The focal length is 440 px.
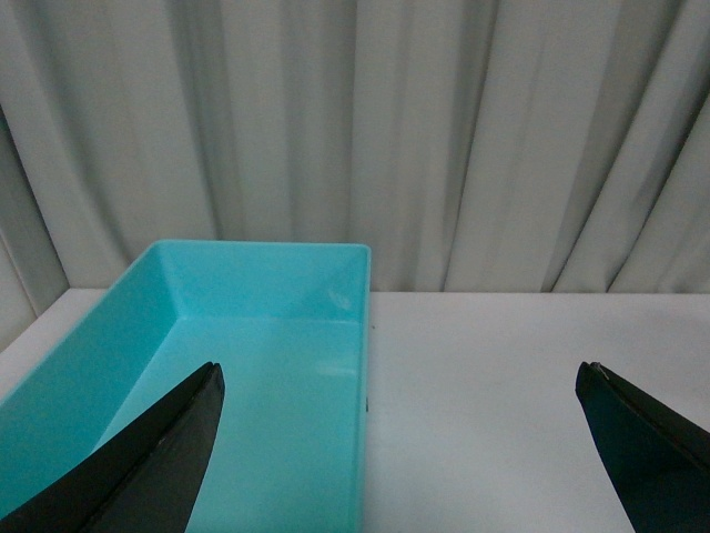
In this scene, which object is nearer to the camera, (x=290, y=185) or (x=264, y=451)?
(x=264, y=451)

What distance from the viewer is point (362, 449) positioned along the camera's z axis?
0.285m

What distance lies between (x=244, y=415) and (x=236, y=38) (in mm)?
352

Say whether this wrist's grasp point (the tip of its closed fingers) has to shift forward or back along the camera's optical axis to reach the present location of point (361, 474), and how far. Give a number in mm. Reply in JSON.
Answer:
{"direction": "forward", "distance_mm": 165}

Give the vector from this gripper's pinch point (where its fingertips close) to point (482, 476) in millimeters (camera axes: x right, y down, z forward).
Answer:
(96, 147, 261)

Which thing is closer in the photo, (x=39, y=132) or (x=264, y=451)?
(x=264, y=451)

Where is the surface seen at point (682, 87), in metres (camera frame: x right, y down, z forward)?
(0.322, -0.182, 0.431)

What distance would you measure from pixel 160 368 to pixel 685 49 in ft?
1.972

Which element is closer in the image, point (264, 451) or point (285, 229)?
point (264, 451)

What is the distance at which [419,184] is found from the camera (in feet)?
1.635

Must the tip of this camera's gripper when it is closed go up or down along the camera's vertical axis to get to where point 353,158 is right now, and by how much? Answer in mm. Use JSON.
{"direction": "up", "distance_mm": 145}

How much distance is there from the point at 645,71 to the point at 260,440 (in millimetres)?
514

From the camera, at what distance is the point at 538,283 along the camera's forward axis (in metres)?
0.578

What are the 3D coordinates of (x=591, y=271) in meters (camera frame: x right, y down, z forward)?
(0.305, -0.002, 0.566)

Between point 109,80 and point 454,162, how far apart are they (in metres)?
0.368

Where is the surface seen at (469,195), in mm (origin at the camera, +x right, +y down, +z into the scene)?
(129, -86, 496)

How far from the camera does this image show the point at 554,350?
496 millimetres

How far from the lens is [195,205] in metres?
0.502

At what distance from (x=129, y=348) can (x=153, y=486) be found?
1.344 feet

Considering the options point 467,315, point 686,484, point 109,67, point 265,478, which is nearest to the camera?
point 686,484

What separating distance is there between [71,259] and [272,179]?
0.291 meters

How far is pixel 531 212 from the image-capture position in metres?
0.510

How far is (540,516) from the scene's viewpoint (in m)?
0.335

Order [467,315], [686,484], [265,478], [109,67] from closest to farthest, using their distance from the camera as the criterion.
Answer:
1. [686,484]
2. [265,478]
3. [109,67]
4. [467,315]

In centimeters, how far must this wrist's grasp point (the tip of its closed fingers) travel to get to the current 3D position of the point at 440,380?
37.3

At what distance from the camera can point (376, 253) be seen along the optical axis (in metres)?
0.556

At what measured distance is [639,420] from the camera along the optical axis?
0.081 meters
